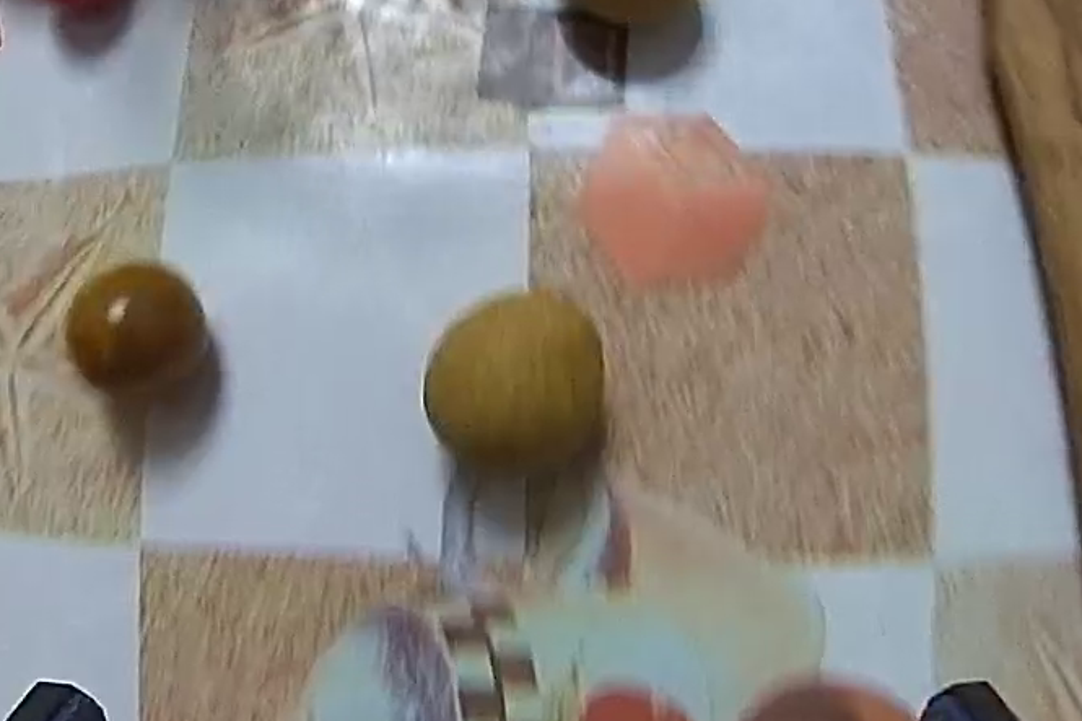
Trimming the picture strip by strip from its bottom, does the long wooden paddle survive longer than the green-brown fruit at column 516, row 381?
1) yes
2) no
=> 1
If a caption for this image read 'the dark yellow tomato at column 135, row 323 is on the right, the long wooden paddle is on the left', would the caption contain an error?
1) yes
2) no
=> 1
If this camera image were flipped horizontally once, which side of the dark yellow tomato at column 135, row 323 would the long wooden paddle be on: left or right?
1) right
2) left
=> 2
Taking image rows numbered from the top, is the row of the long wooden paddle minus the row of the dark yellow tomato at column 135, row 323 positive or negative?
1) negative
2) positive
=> 1
